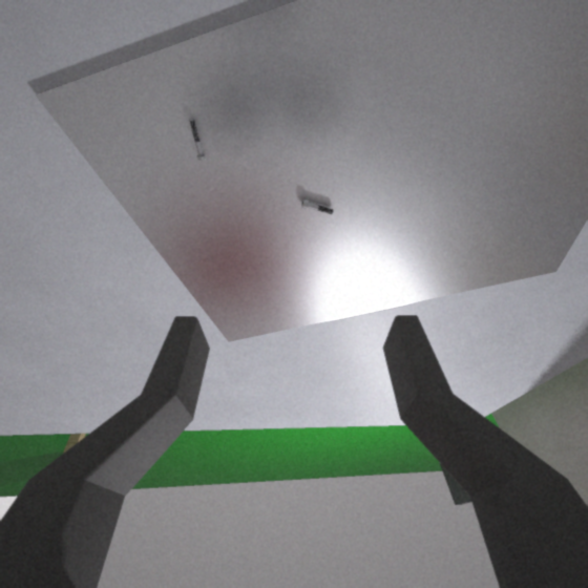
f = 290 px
camera-to-bolt at (316, 207) distance (inches): 7.5
the surface at (29, 432) z-depth (inches): 17.5
3D dist the surface at (510, 395) to the bolt at (316, 207) (inches): 20.6
